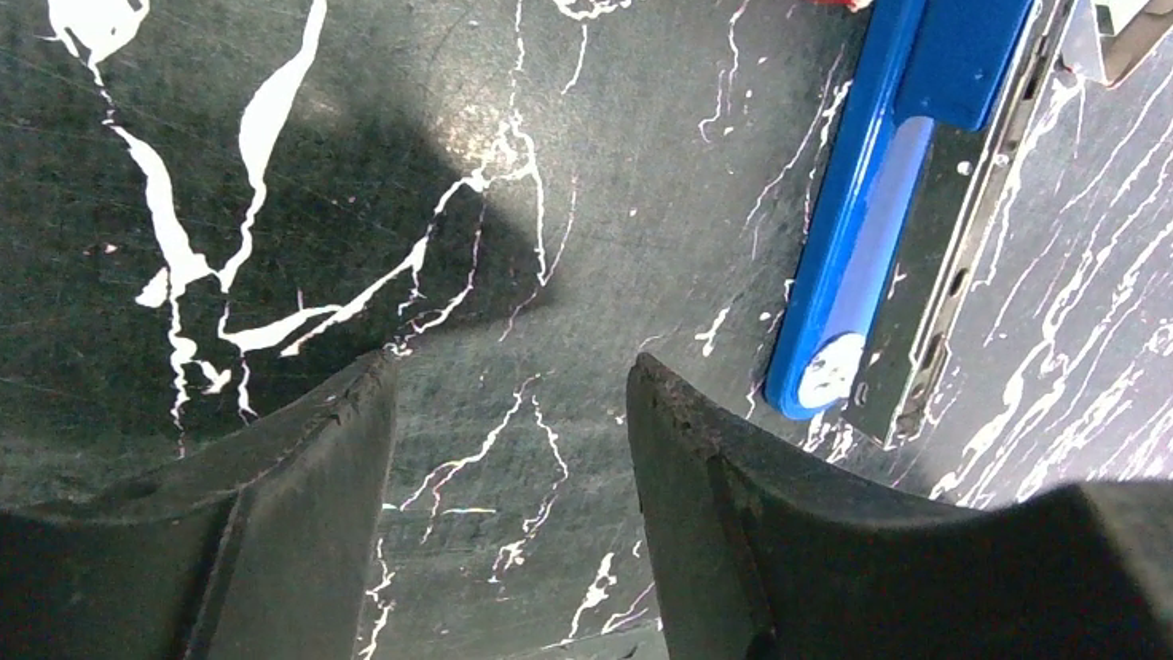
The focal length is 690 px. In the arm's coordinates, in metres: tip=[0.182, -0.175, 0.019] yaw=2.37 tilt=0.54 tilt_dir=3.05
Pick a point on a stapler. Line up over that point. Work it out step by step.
Stapler: at (874, 198)
Spot straight below the gripper: (484, 337)
Offset right in the image ≈ 0.106 m
Offset up in the image ≈ 0.020 m
Image right, in the arm's axes = (cos(yaw), sin(yaw)) = (cos(2.37), sin(2.37)) = (-0.717, 0.697)
Image up, in the arm's axes = (-sin(yaw), cos(yaw)) = (-0.697, -0.717)
Move = offset right × image right + offset up × image up = 0.106 × (-0.717, 0.697) + 0.020 × (-0.697, -0.717) = (-0.090, 0.060) m
New position = tip + move = (0.182, -0.175) + (-0.090, 0.060) = (0.092, -0.115) m
Distance to move = √((-0.090)² + 0.060²) = 0.108 m
Lined up before the move (within 0.02 m)? 0.108 ≥ 0.02, so no
